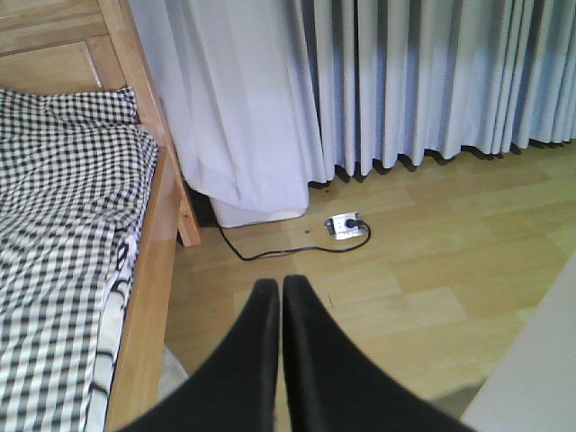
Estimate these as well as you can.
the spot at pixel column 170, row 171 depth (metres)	1.4
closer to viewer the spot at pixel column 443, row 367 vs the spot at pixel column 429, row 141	spot at pixel column 443, row 367
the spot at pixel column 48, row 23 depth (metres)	1.2
